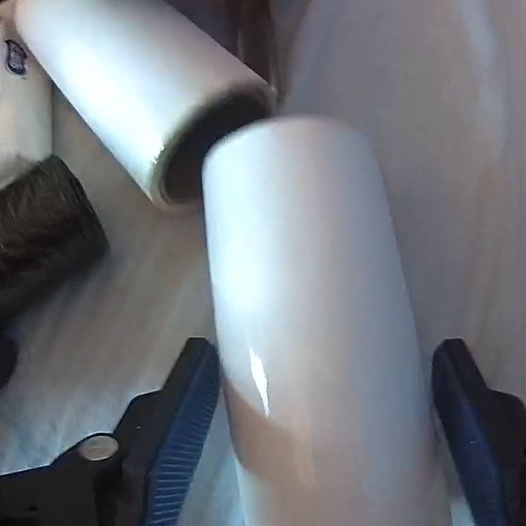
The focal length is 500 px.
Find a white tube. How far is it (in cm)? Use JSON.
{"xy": [324, 368], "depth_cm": 9.1}
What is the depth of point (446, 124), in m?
0.15
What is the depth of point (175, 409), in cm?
8.6
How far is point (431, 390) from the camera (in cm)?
10.5
